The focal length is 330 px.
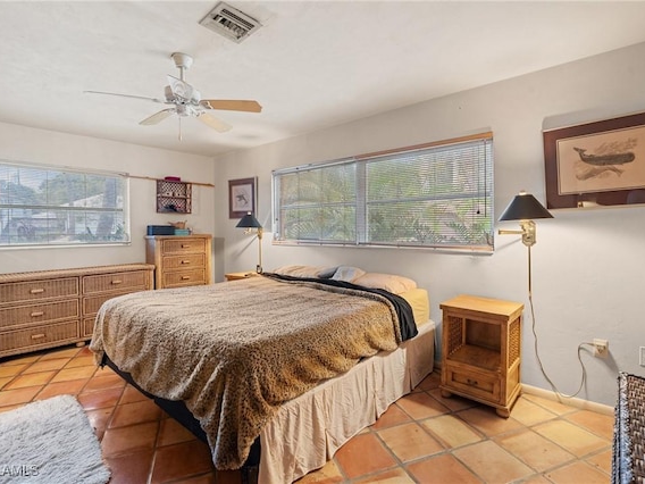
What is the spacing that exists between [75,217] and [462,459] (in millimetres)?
4650

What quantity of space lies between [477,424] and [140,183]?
464cm

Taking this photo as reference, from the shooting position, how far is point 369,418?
215 cm

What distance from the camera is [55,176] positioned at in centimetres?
390

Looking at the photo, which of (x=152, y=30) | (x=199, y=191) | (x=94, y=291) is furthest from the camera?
(x=199, y=191)

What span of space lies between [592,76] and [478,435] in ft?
8.06

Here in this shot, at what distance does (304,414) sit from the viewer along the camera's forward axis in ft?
5.62

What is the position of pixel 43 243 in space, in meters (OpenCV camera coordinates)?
(-3.20, 0.02, 3.83)

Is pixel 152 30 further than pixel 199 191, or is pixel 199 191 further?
pixel 199 191

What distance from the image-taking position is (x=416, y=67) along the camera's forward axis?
2.37m

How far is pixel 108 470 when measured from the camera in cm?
175

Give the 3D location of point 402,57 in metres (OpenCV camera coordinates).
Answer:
(0.54, -1.24, 2.23)

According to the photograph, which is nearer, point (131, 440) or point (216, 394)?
point (216, 394)

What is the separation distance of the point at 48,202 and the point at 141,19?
3103 millimetres

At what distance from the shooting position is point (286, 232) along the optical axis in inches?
169

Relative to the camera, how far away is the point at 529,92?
2464 mm

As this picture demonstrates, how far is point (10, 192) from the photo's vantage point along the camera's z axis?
143 inches

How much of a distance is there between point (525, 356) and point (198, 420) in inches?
92.1

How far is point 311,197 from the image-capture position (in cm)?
398

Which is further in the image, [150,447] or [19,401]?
[19,401]

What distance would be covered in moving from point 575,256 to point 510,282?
455 millimetres

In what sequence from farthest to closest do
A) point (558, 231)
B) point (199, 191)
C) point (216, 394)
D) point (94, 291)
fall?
point (199, 191) > point (94, 291) > point (558, 231) > point (216, 394)

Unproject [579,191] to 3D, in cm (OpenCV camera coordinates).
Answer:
(175, -34, 225)
